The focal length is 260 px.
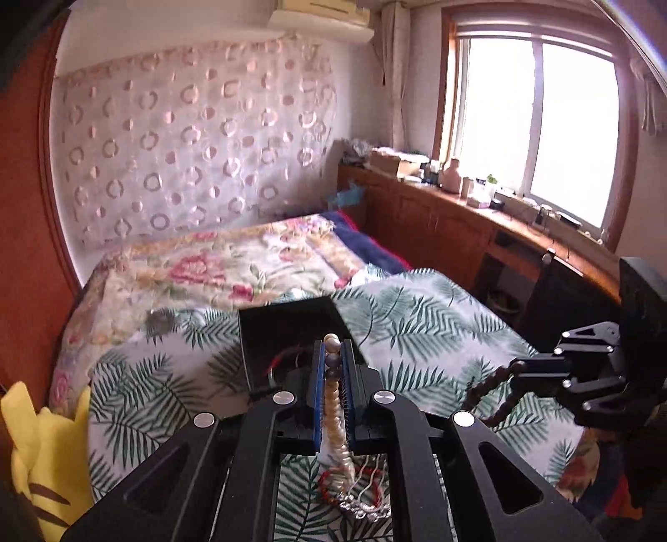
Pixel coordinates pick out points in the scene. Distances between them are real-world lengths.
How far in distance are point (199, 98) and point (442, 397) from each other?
2111 mm

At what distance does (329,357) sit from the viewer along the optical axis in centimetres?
12.0

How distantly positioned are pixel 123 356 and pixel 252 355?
21.8cm

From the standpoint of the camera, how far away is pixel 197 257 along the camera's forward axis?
1.09 metres

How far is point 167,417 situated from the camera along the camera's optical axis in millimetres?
228

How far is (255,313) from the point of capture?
0.32 meters

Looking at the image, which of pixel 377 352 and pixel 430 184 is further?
pixel 430 184

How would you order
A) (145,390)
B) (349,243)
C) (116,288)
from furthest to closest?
1. (349,243)
2. (116,288)
3. (145,390)

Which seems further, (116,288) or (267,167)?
(267,167)

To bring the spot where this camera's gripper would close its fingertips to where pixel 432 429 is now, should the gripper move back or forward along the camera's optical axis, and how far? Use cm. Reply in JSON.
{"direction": "back", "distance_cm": 6.4}

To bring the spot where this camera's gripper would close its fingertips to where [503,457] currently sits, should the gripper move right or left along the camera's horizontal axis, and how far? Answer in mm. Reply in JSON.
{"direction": "right", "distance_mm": 47}

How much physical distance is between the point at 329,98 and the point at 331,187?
84.1cm

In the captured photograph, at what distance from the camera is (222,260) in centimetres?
108.7

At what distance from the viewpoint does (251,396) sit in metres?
0.23

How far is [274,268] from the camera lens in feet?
3.45

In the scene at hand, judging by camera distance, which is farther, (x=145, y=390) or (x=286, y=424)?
(x=145, y=390)

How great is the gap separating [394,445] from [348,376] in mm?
37

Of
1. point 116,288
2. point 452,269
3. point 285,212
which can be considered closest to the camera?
point 116,288

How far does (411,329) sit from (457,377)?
4.32 inches

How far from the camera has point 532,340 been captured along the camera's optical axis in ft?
2.21

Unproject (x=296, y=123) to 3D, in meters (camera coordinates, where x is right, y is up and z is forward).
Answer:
(-0.297, 1.297, 1.769)

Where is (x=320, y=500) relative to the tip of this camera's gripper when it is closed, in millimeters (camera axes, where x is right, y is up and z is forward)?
(-12, -172, 51)

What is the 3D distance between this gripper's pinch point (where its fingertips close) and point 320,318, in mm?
228

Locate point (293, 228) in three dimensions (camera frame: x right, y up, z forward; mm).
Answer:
(-222, 307, 1391)

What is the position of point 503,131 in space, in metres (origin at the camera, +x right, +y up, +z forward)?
(1.207, 1.083, 1.272)

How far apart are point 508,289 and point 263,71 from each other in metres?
2.42

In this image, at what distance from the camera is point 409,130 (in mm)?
1856
